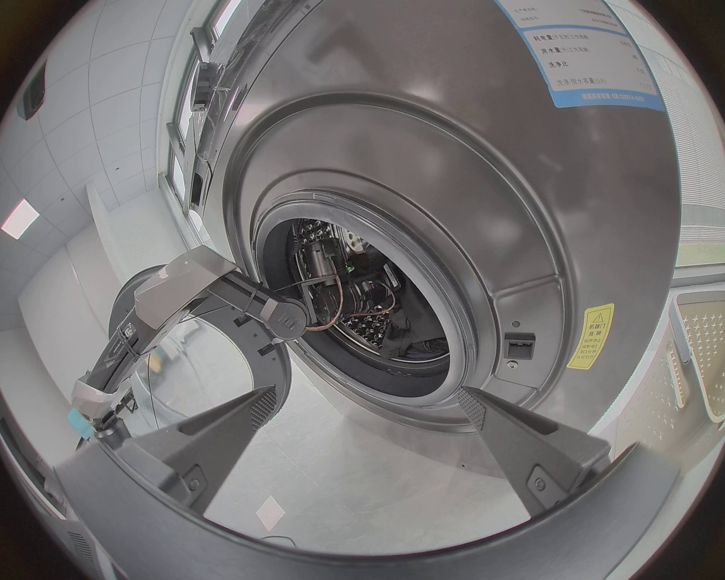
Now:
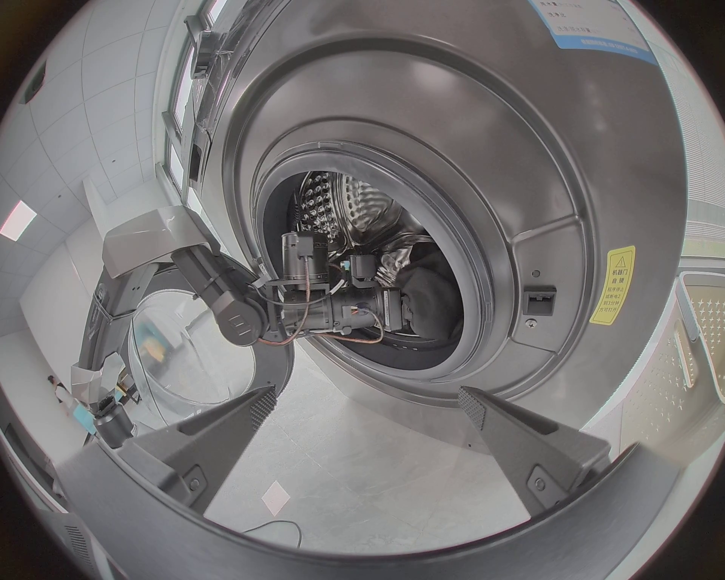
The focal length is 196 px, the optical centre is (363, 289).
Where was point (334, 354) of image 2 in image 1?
[330, 377]
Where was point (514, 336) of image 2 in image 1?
[497, 374]
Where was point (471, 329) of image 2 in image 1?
[457, 367]
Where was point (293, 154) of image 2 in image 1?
[290, 200]
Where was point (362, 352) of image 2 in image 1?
[358, 376]
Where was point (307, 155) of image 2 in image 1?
[302, 203]
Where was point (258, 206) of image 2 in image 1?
[258, 241]
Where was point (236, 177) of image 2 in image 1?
[236, 209]
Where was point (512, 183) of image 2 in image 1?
[494, 245]
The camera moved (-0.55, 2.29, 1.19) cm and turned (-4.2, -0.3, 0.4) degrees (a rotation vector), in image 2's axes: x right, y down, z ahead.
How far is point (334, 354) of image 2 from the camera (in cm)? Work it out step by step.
In image 1: (330, 377)
Lens distortion: small
Corrected for the turn = (330, 377) rotated by (4.2, 0.3, -0.4) degrees = (333, 360)
Parallax in y = 360 - 354 = 6 px, too small to triangulate
Estimated depth ~ 39.8 cm
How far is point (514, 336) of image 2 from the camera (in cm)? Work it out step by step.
In image 1: (497, 374)
Lens distortion: too large to triangulate
Estimated depth ~ 12.9 cm
